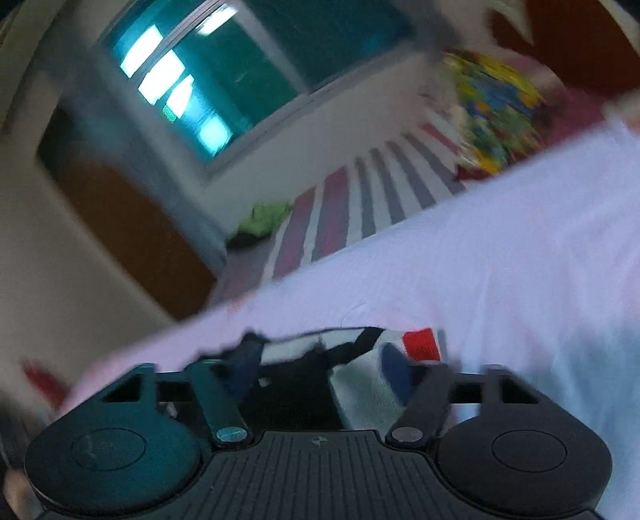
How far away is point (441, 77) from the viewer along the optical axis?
0.955m

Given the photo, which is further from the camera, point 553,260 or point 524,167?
point 524,167

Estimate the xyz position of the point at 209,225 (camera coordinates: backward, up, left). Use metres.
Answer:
(-1.908, 0.347, 0.762)

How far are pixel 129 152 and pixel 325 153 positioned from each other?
4.119 feet

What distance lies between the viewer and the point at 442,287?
0.227m

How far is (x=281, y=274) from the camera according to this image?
112.1cm

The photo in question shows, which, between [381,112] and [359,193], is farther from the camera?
[381,112]

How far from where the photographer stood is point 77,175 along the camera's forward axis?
170.8 cm

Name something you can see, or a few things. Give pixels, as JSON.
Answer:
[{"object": "window", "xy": [224, 76]}]

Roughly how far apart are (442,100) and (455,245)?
1.087m

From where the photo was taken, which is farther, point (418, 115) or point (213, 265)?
point (213, 265)

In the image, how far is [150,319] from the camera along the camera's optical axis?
8.032 feet

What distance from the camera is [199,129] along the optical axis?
1659mm

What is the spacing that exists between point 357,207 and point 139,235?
182.1 centimetres

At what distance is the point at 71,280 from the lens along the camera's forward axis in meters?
1.835

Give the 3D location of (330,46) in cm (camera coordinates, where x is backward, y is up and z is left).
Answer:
(-131.2, 129.7, -5.0)

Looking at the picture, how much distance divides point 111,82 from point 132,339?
2091 mm

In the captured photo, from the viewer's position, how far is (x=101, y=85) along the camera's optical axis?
1.242m
